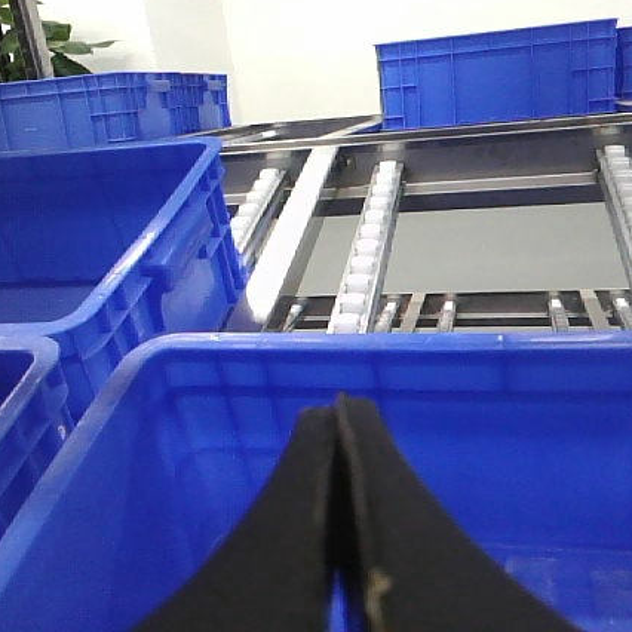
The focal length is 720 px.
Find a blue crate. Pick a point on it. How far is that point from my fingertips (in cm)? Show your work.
Where the fingertips would meet: pixel (337, 458), depth ≈ 11.7 cm
Blue crate: pixel (543, 71), depth ≈ 121.3 cm
Ahead = object depth - fingertip depth = 121.3 - 11.7 = 109.6 cm
Right of the fingertips ≈ 34.8 cm
Down from the fingertips ≈ -34.6 cm
Distance = √(ahead² + right² + down²) = √(109.6² + 34.8² + (-34.6)²) = 120.1 cm
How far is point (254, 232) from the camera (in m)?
0.880
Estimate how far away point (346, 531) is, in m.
0.096
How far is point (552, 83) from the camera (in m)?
1.217
